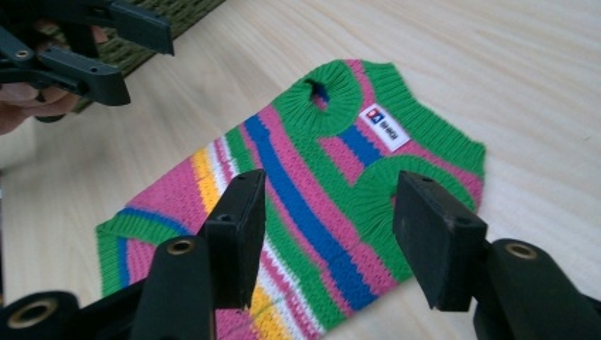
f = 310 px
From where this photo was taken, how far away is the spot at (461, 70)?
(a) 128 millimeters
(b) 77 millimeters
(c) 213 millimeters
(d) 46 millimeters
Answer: c
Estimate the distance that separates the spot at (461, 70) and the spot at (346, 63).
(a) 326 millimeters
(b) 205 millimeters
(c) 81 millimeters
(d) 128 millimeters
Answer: c
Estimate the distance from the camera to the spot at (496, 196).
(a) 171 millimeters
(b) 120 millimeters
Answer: a
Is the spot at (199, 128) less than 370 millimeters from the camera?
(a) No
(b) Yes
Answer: b
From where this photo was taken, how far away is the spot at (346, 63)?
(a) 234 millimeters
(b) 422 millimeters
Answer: a
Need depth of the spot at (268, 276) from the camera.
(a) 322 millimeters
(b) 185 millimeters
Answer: b
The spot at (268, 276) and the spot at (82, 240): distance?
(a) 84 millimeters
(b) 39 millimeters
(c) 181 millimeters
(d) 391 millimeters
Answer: c
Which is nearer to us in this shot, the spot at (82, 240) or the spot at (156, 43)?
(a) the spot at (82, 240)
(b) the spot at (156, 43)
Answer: b
